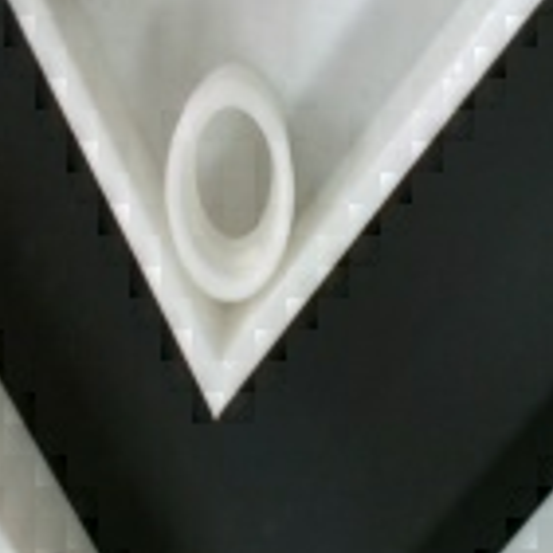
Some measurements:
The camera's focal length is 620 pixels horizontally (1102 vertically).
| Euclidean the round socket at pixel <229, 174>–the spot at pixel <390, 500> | 80 mm. |
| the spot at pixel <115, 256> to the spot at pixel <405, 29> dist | 93 mm. |
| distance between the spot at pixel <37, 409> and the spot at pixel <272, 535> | 77 mm. |
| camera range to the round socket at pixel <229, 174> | 185 mm. |
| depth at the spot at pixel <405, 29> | 178 mm. |
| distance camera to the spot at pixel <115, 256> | 186 mm. |
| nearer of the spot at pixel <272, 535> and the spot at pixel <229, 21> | The spot at pixel <229, 21>. |
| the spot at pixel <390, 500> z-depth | 202 mm. |
